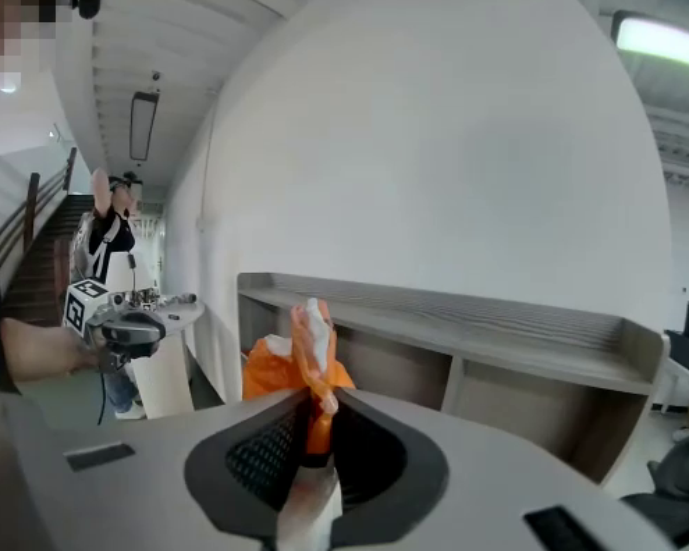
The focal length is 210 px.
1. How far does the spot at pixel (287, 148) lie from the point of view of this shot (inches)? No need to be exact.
26 inches.
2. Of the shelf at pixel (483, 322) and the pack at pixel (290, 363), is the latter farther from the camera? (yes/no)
No.
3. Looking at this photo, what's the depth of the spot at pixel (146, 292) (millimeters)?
1019 millimeters.
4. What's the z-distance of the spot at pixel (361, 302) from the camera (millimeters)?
472 millimeters.
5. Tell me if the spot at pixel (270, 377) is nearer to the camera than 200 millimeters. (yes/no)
Yes.
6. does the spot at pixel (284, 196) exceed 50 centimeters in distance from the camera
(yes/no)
Yes.
